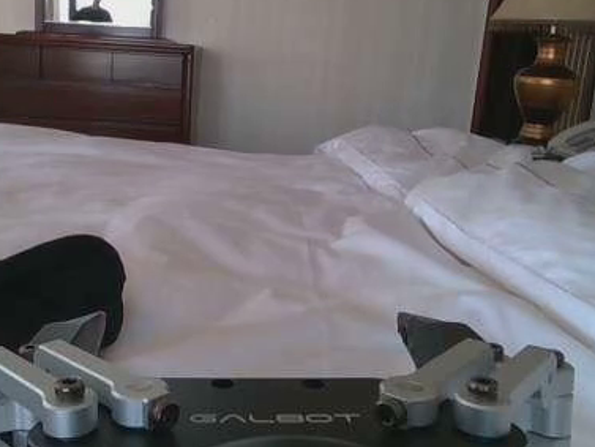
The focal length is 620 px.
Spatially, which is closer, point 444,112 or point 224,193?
point 224,193

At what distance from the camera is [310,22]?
11.246ft

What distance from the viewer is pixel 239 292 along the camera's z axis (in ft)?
2.142

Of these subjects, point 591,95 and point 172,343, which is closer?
point 172,343

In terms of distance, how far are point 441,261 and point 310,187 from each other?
1.523 feet

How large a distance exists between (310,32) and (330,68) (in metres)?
0.234

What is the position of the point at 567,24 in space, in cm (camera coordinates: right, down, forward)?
(89.8, -67.0, 214.1)

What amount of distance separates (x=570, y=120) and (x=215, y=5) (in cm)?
192.6

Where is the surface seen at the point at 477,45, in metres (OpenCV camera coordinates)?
(0.998, -1.003, 3.535)

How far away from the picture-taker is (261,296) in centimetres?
65.4

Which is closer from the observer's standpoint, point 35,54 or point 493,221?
point 493,221

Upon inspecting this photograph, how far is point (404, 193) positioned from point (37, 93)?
241.6 cm

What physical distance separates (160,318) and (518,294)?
372mm

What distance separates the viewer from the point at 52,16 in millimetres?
3248

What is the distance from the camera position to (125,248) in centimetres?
71.7

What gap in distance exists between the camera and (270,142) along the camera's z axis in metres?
3.590

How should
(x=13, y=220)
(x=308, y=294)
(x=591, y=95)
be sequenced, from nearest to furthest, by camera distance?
(x=308, y=294) < (x=13, y=220) < (x=591, y=95)

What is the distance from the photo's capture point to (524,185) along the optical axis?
88.9 centimetres

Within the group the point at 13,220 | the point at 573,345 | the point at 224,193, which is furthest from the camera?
the point at 224,193

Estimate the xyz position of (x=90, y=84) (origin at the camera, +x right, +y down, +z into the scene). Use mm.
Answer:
(-1027, -691, 2944)

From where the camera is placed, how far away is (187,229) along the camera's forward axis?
799 mm

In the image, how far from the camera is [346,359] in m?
0.530

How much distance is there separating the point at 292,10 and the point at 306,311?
3.063 meters
